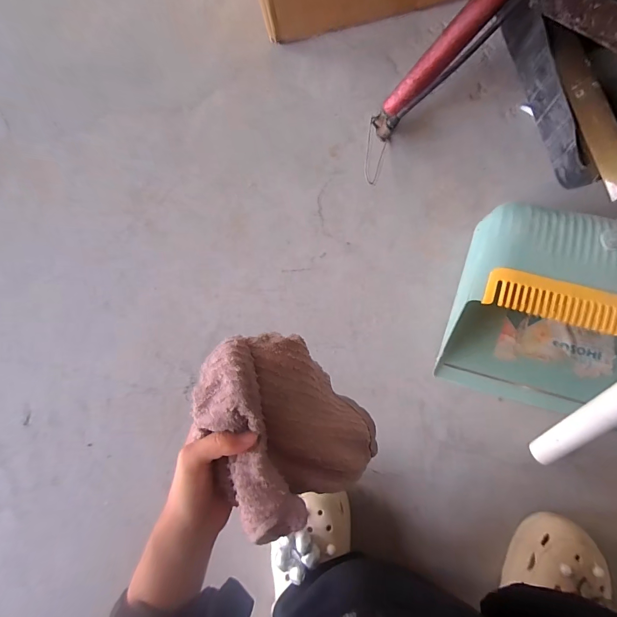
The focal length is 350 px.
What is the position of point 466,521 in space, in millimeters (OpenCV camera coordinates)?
(218, 295, 482)

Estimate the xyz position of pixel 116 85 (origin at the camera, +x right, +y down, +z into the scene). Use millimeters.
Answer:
(-314, -366, 570)

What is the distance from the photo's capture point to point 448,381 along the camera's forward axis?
494 millimetres

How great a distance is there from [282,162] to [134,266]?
28.9cm

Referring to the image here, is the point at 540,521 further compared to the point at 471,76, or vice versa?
the point at 471,76

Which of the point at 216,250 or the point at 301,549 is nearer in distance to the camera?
the point at 301,549

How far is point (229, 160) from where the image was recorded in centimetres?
54.4

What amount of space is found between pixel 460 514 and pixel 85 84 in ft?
2.89

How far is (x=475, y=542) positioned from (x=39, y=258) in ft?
2.59

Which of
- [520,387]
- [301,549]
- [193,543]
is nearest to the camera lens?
[193,543]

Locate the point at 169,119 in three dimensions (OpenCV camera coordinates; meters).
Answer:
(-0.223, -0.304, 0.559)

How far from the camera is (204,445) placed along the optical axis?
0.857 feet

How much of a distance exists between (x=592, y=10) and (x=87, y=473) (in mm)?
810

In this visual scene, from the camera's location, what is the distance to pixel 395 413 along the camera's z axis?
1.645 ft

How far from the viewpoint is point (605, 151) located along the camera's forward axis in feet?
1.11

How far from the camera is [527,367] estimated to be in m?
0.48

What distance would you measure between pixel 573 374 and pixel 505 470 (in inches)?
6.33

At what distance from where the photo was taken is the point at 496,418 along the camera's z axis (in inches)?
19.11

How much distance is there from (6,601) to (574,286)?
0.89 meters

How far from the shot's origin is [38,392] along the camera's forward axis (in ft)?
1.80

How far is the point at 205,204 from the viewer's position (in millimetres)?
550

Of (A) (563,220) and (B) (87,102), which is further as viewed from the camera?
(B) (87,102)

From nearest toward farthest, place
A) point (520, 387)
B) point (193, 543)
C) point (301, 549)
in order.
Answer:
point (193, 543) → point (301, 549) → point (520, 387)
